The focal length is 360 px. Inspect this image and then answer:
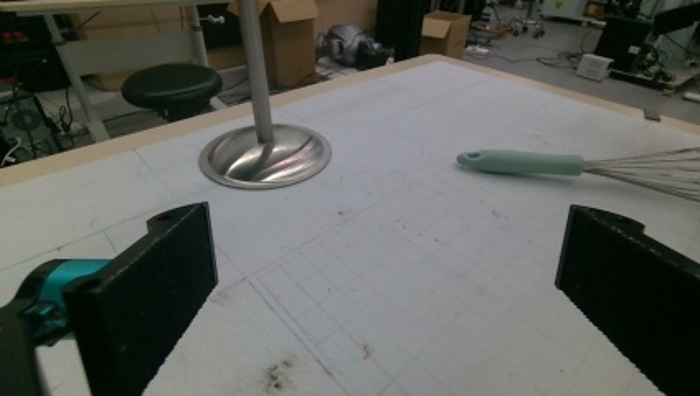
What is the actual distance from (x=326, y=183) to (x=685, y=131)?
1.756 feet

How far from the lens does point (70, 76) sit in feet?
5.224

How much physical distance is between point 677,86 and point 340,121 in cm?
318.2

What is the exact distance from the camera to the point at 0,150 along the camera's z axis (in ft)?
4.189

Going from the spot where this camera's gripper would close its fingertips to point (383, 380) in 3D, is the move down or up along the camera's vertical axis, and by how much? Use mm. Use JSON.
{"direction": "down", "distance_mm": 101}

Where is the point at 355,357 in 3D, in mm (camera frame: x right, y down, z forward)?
(3, 99, 222)

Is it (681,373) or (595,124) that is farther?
(595,124)

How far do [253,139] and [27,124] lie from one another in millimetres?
1397

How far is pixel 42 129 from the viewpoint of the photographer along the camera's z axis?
52.97 inches

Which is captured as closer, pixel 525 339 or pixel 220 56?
pixel 525 339

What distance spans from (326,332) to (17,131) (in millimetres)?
1619

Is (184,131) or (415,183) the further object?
(184,131)

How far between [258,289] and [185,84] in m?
1.085

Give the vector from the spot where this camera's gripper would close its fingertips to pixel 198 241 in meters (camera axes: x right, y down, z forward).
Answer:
(-0.045, 0.003, -0.029)

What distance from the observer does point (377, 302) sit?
25.5cm

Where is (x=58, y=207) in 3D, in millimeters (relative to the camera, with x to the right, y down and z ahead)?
(-272, 9, 331)

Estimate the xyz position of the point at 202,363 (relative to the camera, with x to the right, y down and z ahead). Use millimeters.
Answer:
(-90, 101, 216)

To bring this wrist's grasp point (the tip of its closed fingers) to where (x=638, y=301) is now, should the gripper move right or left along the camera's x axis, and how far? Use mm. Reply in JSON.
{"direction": "right", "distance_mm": 46}

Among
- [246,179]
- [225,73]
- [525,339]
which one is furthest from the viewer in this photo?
[225,73]

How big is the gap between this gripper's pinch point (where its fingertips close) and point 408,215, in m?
0.226

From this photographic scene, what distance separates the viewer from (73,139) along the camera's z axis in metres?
1.664

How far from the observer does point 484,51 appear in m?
3.146

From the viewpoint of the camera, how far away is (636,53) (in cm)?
253.5

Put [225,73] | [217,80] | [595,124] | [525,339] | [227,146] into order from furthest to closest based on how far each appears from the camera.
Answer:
1. [225,73]
2. [217,80]
3. [595,124]
4. [227,146]
5. [525,339]

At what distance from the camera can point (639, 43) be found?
2.511 meters

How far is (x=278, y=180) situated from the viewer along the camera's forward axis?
367 millimetres

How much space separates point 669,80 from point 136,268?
3453mm
